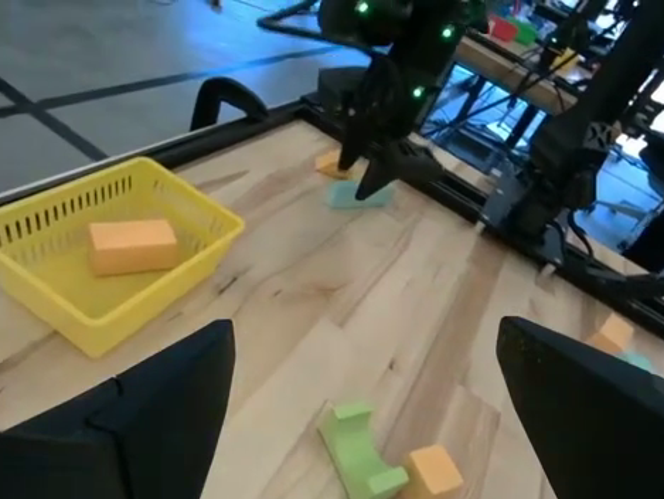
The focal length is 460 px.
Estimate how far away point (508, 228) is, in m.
0.620
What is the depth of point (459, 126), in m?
2.951
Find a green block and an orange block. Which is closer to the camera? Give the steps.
Green block: pixel (371, 479), depth ≈ 28.1 cm
Orange block: pixel (132, 245), depth ≈ 34.6 cm
Comparison: 28.1 < 34.6
Closer: green block
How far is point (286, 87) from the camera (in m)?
3.073
